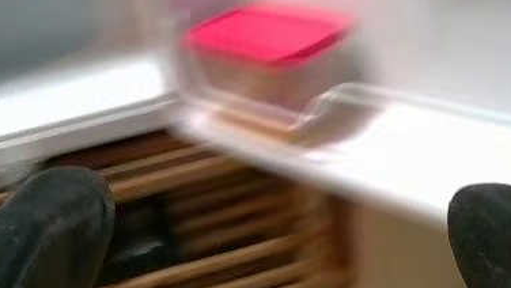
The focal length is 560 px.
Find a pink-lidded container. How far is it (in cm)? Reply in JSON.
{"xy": [268, 59], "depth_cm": 29.9}
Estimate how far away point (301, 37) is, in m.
0.308
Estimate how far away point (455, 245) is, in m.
0.100
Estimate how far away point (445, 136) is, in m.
0.300
